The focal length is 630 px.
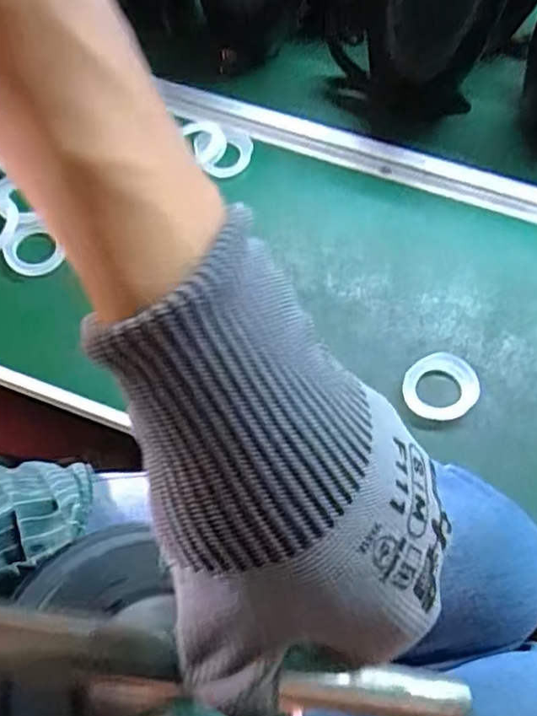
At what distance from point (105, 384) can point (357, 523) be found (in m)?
0.373

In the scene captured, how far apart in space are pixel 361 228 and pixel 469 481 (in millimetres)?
304

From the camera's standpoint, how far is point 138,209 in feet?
0.459

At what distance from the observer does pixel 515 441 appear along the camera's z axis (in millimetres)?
515

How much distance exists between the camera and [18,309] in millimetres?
507

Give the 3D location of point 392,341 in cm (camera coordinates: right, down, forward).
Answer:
(10.9, -1.4, 55.2)

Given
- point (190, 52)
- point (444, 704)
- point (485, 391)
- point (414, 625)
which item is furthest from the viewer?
point (190, 52)

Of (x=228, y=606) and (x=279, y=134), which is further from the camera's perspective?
(x=279, y=134)

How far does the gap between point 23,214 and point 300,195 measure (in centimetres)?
26.4

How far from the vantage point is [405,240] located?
59.8 cm

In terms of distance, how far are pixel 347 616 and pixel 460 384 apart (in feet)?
1.295

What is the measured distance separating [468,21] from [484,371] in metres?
0.320

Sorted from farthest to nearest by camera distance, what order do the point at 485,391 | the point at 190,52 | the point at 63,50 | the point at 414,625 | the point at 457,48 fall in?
the point at 190,52, the point at 457,48, the point at 485,391, the point at 414,625, the point at 63,50

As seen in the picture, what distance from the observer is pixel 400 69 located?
634mm

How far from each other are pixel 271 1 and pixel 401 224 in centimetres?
28.1

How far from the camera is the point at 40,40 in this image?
14.0 cm

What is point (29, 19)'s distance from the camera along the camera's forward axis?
0.141 metres

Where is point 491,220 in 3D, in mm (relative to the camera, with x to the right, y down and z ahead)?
(222, -136, 621)

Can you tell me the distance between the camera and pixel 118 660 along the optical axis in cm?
18.5

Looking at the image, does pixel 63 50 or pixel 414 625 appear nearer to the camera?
pixel 63 50

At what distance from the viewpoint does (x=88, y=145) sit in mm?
138

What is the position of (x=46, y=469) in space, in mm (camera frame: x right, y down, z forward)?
(-153, 77, 436)

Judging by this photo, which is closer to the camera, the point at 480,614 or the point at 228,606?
the point at 228,606
